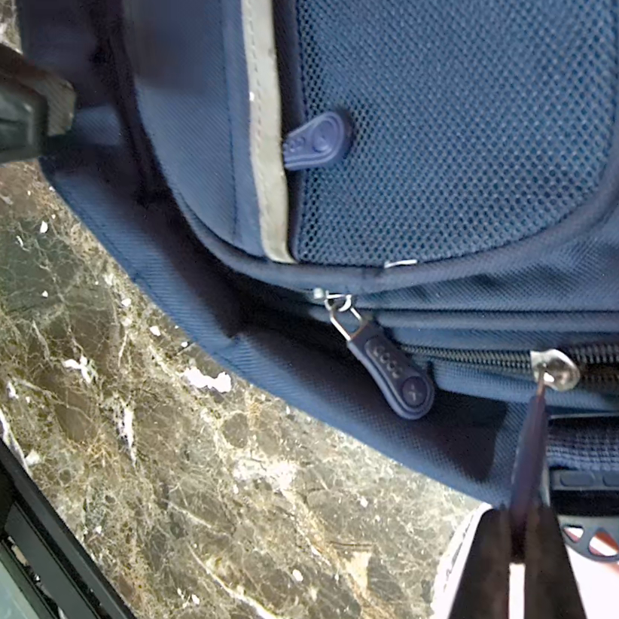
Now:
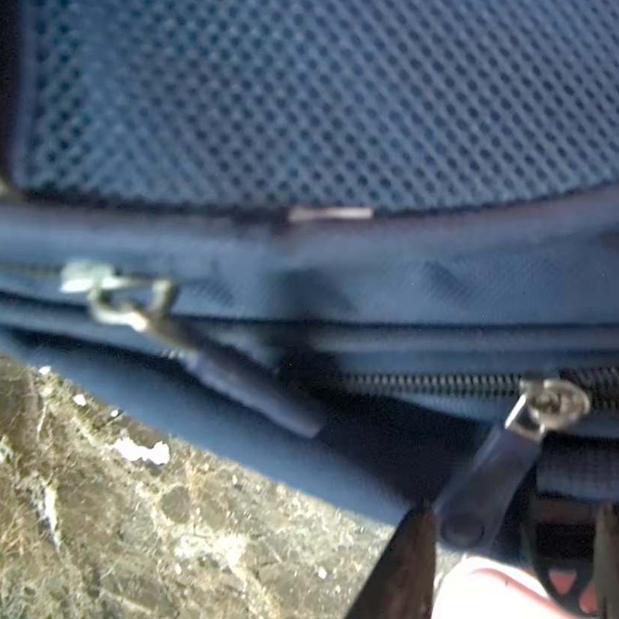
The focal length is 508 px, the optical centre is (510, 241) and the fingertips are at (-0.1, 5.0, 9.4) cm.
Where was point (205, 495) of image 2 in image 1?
[262, 423]
